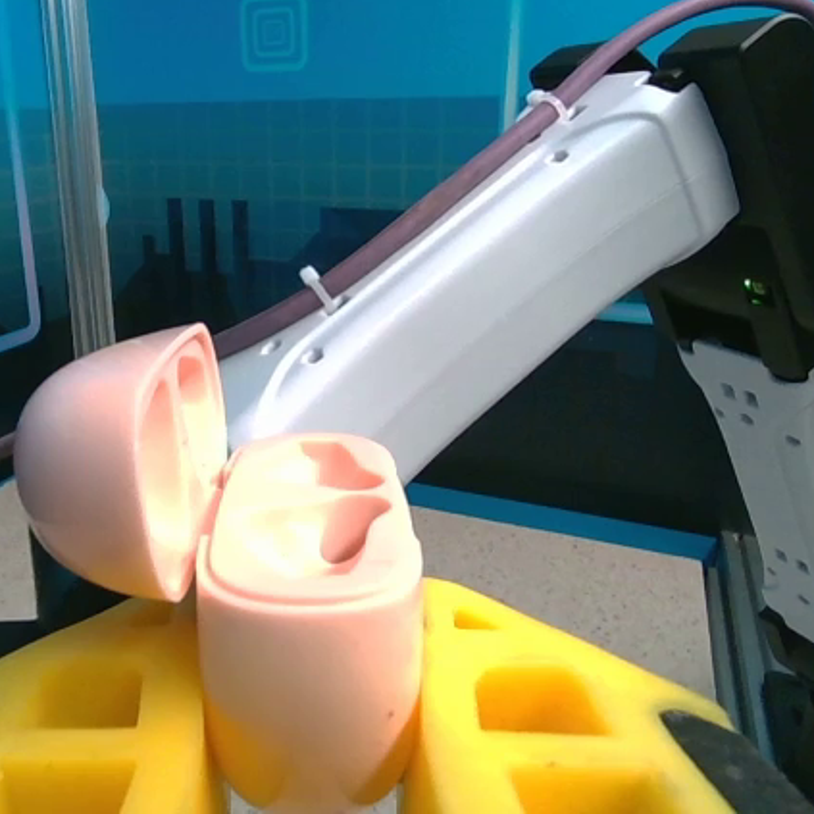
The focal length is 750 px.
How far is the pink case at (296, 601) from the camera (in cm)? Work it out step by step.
Real span ≈ 4.6 cm
Endpoints: (101, 352), (411, 748)
Apparent span = √((411 - 101)² + (748 - 352)²) = 503 px
Depth = focal length · real span / apparent span = 750 · 4.6 / 503 = 6.9 cm
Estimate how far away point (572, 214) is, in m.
0.216
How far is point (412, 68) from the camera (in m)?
0.723
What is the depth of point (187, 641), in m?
0.072
